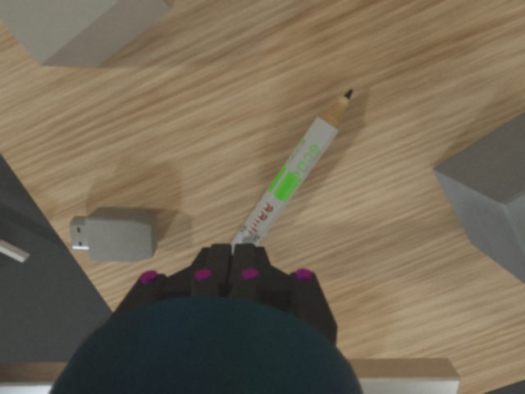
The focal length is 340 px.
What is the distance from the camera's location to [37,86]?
0.377ft

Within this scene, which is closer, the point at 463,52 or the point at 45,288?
the point at 463,52

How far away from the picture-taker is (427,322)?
154 millimetres

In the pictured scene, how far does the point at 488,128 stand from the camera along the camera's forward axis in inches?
4.93

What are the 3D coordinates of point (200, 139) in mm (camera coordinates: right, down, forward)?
(-22, -20, 123)

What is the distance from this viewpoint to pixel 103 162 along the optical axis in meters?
0.124

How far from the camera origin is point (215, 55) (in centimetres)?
11.4

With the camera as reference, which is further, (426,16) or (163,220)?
(163,220)

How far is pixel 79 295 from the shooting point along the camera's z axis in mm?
143

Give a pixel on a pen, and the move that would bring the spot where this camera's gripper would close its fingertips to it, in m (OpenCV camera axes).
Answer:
(293, 173), offset (0.021, -0.034, -0.002)

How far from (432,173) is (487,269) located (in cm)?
5.3

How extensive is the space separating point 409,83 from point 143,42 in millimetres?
91

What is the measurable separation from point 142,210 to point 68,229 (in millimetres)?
31

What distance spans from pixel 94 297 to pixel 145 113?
81 millimetres

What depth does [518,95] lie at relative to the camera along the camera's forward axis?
122 mm

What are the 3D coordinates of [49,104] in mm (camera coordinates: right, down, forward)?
(-73, -32, 117)

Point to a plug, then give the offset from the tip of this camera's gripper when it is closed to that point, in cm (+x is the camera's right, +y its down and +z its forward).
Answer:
[116,234], offset (-4.2, -1.2, 0.2)

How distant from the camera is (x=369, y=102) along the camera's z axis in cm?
12.1
